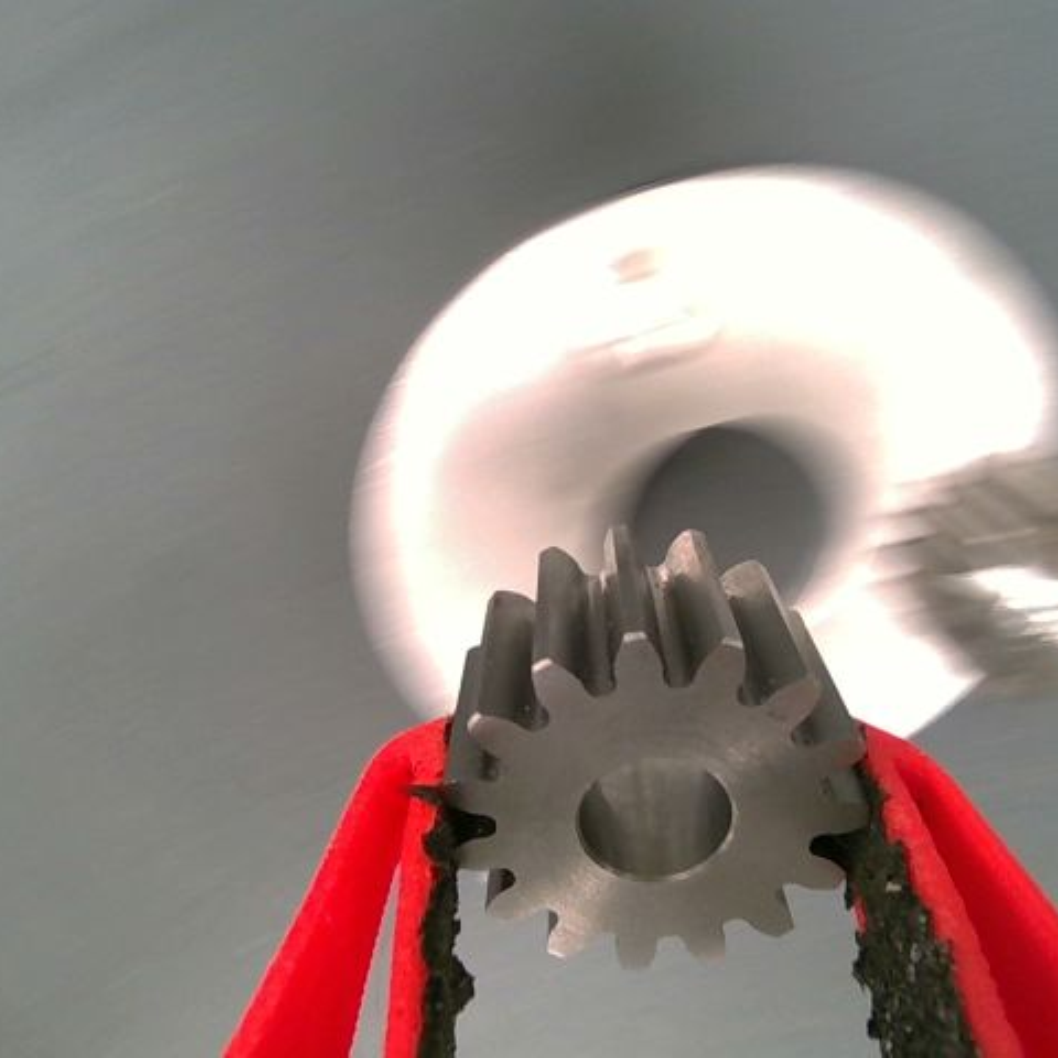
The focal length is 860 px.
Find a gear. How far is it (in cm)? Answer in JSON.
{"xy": [660, 748], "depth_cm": 8.0}
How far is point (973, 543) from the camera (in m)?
0.166
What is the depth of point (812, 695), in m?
0.079
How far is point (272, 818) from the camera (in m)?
0.201
